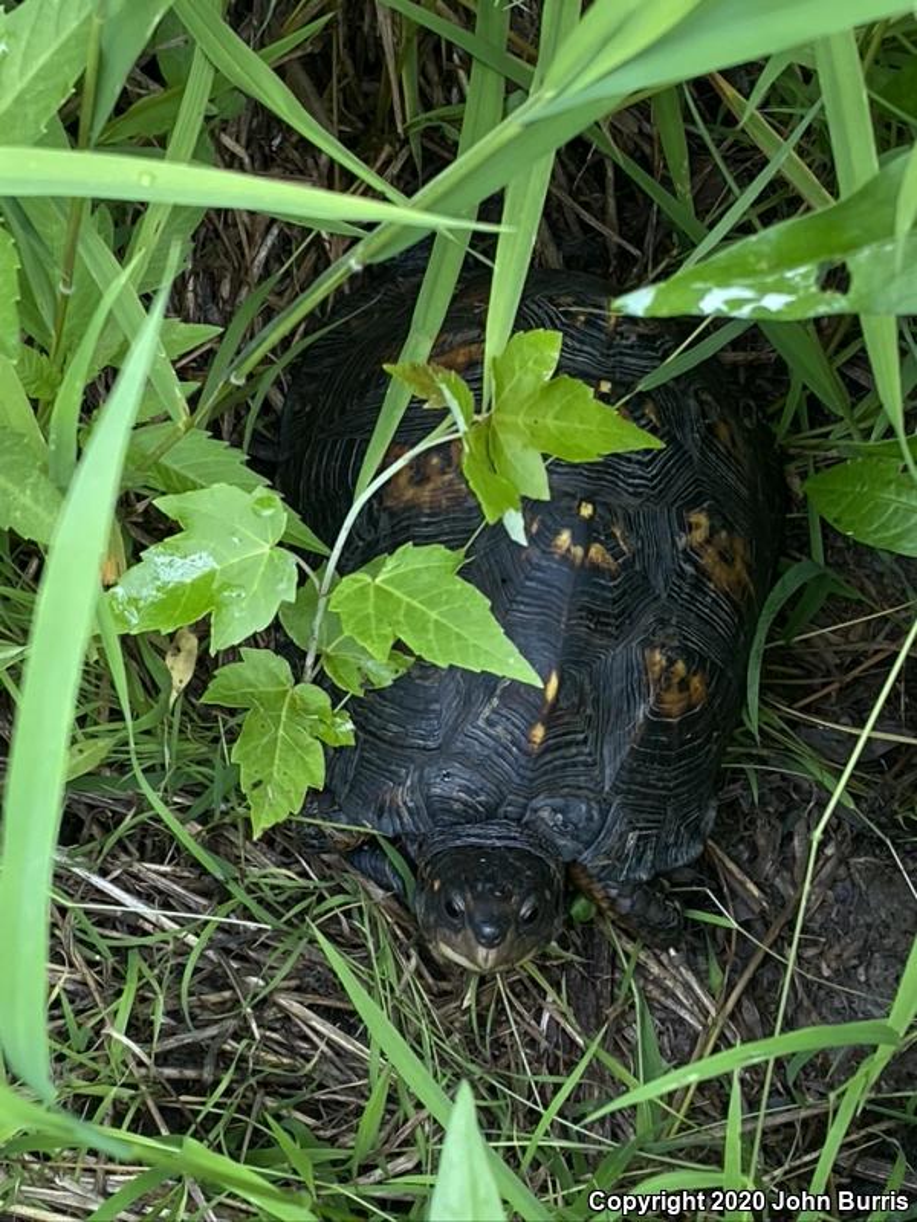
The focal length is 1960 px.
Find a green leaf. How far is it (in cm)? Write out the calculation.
Location: (427, 613)
Opposite edges: (344, 578), (540, 680)
Apparent span = √((540 − 344)² + (680 − 578)²) = 221 px
Real span ≈ 4.2 cm
Distance from the camera = focal length × real span ÷ apparent span = 1960 × 4.2 ÷ 221 = 37.2 cm
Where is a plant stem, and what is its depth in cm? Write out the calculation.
Location: (349, 523)
Opposite edges: (303, 682), (447, 419)
Apparent span = √((447 − 303)² + (682 − 419)²) = 300 px
Real span ≈ 5.7 cm
Distance from the camera = focal length × real span ÷ apparent span = 1960 × 5.7 ÷ 300 = 37.2 cm
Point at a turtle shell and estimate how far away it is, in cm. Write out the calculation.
Location: (560, 598)
Opposite edges: (486, 281), (615, 877)
Apparent span = √((615 − 486)² + (877 − 281)²) = 610 px
Real span ≈ 14.4 cm
Distance from the camera = focal length × real span ÷ apparent span = 1960 × 14.4 ÷ 610 = 46.3 cm
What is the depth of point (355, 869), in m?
0.483
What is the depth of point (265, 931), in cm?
46.0
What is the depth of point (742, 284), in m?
0.321
